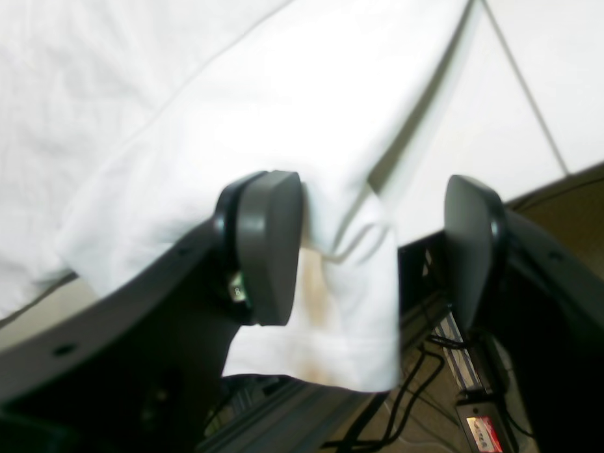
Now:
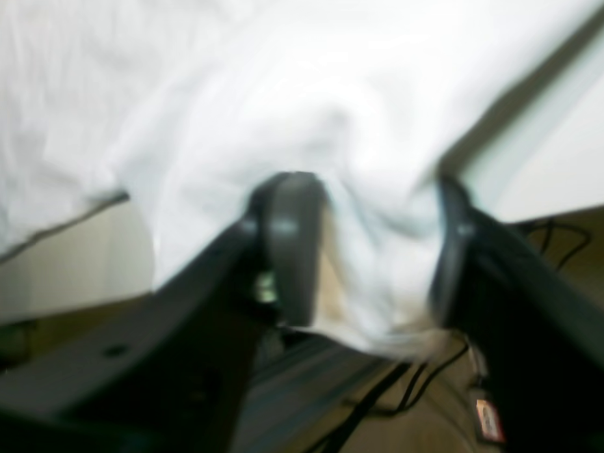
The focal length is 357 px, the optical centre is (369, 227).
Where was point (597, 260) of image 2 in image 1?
hidden
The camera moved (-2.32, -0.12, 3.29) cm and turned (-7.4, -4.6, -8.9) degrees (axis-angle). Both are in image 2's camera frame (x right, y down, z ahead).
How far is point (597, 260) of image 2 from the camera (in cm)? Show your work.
Match in image 1: hidden, so can't triangulate
Depth ≈ 71.8 cm
